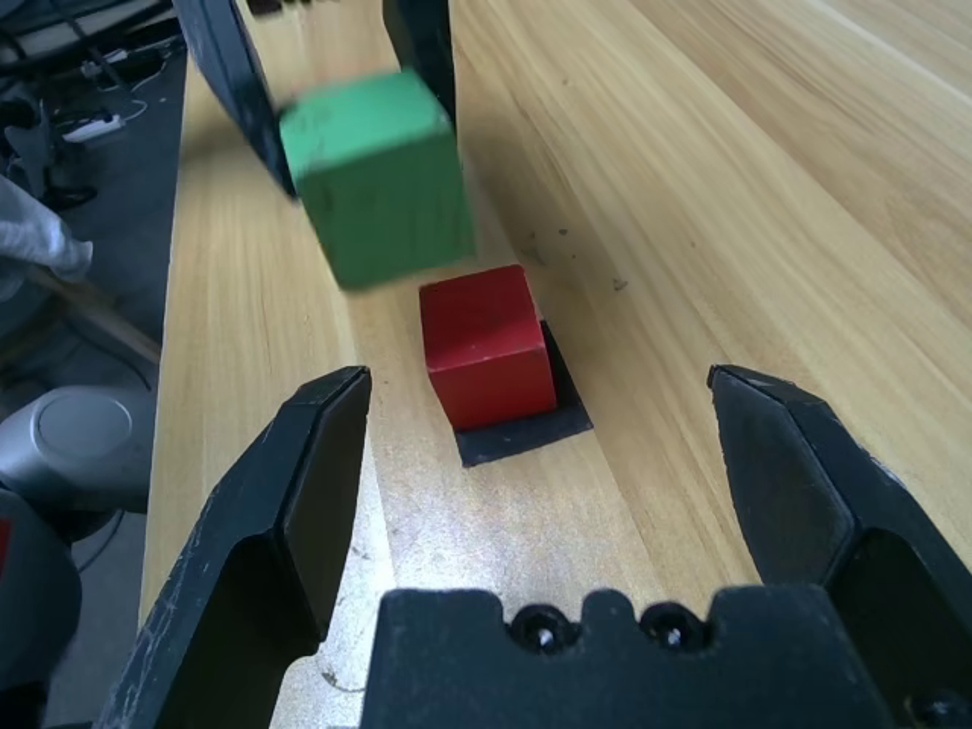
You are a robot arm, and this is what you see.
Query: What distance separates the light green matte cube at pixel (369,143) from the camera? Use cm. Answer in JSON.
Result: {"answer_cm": 14.4}
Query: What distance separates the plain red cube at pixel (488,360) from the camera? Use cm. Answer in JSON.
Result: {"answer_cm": 19.7}
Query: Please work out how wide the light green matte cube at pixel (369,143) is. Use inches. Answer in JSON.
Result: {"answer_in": 1.6}
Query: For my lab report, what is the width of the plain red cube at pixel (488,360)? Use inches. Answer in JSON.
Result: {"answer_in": 1.5}
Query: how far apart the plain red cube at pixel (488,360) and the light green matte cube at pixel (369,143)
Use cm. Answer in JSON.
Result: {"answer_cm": 8.0}
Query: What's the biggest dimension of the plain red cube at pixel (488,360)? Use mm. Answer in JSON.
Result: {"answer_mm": 55}
